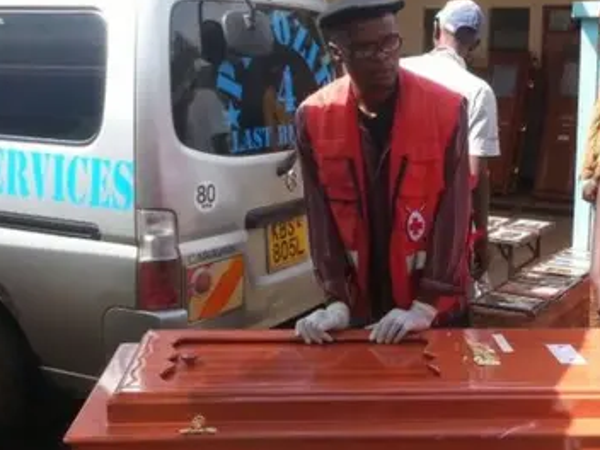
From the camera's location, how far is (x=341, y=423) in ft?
6.68

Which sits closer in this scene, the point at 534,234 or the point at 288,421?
the point at 288,421

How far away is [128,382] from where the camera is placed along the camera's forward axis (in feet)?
7.26

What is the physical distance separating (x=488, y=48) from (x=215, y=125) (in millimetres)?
6611

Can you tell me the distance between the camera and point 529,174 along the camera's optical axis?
32.7 ft

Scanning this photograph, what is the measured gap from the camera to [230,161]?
3.74 metres

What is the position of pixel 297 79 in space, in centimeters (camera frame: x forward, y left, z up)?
(421, 1, 62)

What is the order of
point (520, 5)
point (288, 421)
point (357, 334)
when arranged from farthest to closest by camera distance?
point (520, 5)
point (357, 334)
point (288, 421)

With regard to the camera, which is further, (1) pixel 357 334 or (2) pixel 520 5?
(2) pixel 520 5

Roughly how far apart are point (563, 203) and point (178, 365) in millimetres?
7585

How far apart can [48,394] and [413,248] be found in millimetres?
2036

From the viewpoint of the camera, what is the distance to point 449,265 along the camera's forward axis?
2655mm

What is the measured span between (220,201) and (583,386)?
1.86 m

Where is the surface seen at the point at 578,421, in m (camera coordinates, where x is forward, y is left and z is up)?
(2.02, -0.58, -0.41)

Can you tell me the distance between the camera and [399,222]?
2684mm

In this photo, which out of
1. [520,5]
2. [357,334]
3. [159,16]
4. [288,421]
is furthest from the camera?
[520,5]

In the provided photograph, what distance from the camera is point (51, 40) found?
3.76 meters

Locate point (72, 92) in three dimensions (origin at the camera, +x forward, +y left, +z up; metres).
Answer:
(3.68, 0.83, 0.49)

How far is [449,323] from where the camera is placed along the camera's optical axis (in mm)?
2822

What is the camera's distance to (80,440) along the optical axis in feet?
6.63

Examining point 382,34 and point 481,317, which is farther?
point 481,317

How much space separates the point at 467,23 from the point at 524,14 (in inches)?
220

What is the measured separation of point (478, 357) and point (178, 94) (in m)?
1.72
